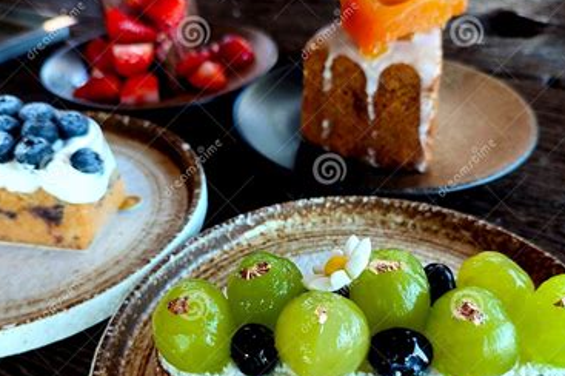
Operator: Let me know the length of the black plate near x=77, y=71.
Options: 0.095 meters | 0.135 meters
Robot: 0.135 meters
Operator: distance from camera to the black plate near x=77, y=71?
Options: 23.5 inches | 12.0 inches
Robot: 23.5 inches
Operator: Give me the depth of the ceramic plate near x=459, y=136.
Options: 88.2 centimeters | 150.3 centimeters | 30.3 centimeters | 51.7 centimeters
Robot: 51.7 centimeters
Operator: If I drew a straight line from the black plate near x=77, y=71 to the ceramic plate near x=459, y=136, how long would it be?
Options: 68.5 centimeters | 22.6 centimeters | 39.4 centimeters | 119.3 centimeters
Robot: 22.6 centimeters
